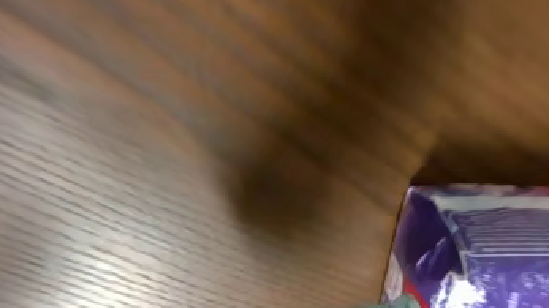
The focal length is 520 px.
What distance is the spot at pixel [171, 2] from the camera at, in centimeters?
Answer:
Somewhere near 17.3 centimeters.
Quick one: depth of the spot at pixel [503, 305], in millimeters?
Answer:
The spot at pixel [503, 305] sits about 159 millimeters away.
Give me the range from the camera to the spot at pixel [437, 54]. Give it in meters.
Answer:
Estimated at 0.186 meters.
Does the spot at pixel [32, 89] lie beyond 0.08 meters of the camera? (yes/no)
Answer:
yes
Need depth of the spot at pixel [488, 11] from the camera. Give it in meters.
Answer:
Depth: 0.183 meters.
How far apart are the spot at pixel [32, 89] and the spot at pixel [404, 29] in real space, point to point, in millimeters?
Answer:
I get 125 millimeters.
